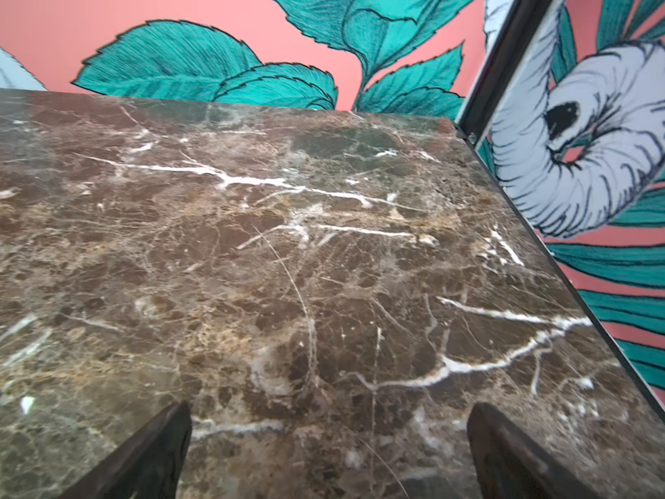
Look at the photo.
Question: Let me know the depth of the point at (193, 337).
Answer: About 6.6 inches from the camera.

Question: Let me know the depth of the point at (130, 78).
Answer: About 13.8 inches from the camera.

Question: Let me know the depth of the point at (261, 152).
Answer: About 11.5 inches from the camera.

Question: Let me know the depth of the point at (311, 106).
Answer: About 15.9 inches from the camera.

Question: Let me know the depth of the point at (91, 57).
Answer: About 13.0 inches from the camera.

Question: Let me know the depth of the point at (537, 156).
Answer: About 13.7 inches from the camera.

